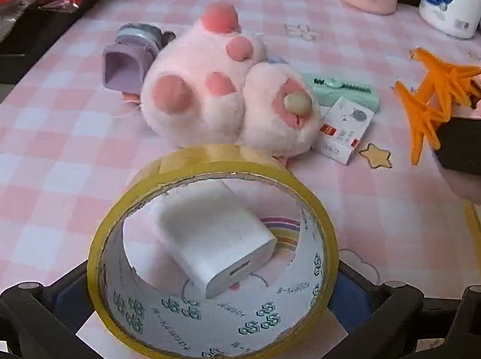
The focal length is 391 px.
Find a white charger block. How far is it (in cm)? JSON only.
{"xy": [216, 237], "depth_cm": 18.7}
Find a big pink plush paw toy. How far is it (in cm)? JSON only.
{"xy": [223, 89], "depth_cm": 21.4}
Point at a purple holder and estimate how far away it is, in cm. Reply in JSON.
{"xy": [128, 59], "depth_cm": 25.1}
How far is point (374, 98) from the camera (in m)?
0.30
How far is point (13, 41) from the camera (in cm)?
34.4
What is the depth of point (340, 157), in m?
0.26
